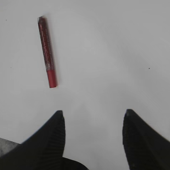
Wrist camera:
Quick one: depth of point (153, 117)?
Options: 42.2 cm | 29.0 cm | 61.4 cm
29.0 cm
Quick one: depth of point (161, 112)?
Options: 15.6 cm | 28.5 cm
28.5 cm
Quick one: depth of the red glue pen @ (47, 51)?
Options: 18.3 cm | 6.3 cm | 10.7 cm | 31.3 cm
31.3 cm
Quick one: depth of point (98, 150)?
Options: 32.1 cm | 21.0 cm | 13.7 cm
32.1 cm
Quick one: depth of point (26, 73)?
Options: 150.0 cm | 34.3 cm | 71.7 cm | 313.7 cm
34.3 cm
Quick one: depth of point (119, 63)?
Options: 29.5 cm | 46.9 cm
29.5 cm
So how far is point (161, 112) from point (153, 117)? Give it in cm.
1.6 cm
